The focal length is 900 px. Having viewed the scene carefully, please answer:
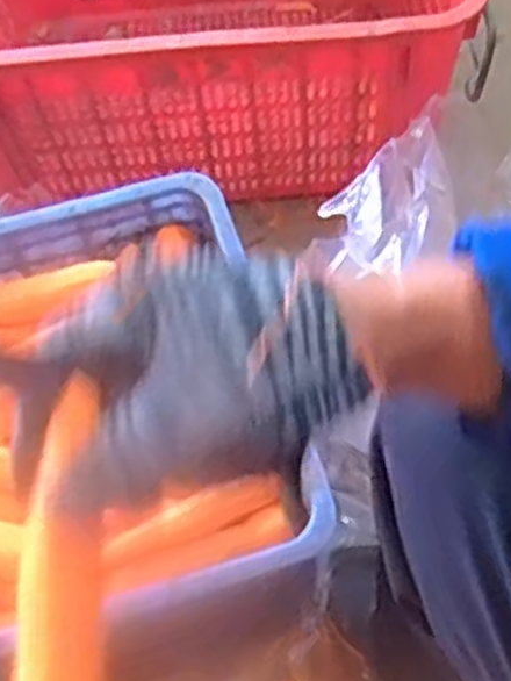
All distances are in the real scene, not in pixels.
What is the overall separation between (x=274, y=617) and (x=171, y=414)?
58.5cm

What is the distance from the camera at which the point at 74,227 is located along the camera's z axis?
0.799 metres

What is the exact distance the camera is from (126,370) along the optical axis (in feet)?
1.019

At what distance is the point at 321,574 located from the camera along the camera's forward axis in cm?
83.4

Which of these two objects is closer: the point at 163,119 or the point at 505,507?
the point at 505,507

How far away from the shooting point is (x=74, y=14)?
4.236ft

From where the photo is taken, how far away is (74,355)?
0.312 metres

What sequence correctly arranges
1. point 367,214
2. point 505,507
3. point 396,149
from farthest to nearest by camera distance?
point 396,149 → point 367,214 → point 505,507

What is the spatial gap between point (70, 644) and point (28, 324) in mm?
517

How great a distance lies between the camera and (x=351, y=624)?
2.694 ft

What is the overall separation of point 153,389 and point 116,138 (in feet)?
2.407

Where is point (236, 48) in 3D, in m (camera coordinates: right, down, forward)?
(-0.018, -0.279, 0.853)

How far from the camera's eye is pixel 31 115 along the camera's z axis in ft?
3.105

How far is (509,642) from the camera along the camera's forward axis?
0.429m

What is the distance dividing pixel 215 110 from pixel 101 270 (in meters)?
0.271

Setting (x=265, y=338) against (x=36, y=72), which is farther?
(x=36, y=72)

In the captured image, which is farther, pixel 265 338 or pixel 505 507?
pixel 505 507

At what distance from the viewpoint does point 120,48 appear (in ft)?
2.794

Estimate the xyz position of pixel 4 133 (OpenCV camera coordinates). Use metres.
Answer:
(-0.265, -0.220, 0.965)

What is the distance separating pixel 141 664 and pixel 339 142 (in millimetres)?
593

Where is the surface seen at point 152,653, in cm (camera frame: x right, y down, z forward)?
(-9.5, 29.0, 84.7)

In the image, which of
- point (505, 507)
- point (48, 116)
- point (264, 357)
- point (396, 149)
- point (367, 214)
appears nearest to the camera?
point (264, 357)

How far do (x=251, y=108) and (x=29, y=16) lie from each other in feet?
1.609
